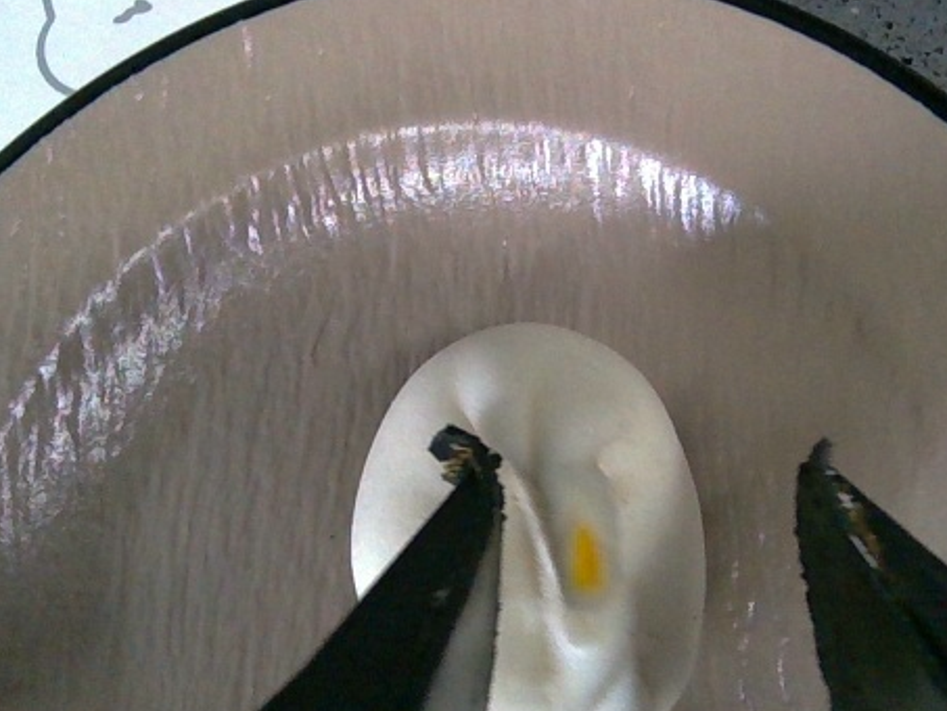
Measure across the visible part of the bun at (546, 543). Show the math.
Physical size ≈ 6.1 cm
Endpoints: (415, 373), (672, 706)
Size in pixels = sqrt((672 - 415)^2 + (706 - 373)^2) = 421 px
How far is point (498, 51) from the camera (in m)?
0.148
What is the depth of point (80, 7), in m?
0.227
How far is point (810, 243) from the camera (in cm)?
13.6
